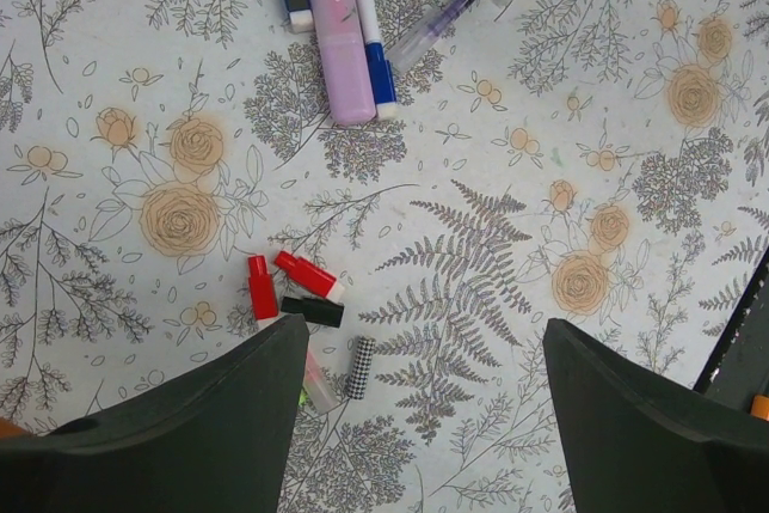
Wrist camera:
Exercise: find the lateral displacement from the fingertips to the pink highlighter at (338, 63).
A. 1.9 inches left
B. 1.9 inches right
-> A
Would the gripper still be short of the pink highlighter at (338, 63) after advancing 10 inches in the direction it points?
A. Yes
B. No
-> B
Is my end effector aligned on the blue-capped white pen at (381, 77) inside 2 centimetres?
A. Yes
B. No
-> B
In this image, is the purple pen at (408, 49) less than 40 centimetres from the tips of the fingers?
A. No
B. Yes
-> B
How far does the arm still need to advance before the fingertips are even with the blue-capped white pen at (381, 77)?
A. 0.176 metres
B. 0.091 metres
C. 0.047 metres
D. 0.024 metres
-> A
